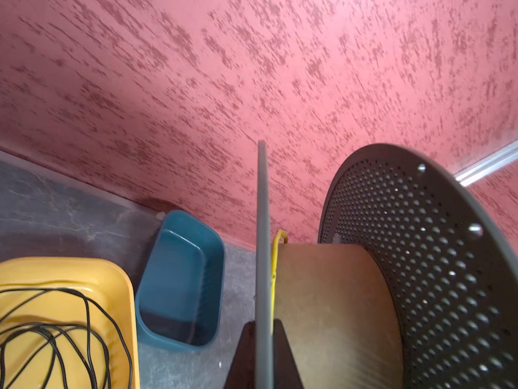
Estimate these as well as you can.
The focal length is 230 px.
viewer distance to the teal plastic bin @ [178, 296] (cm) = 46.7
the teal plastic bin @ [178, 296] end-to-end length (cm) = 25.1
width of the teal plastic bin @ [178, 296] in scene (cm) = 15.8
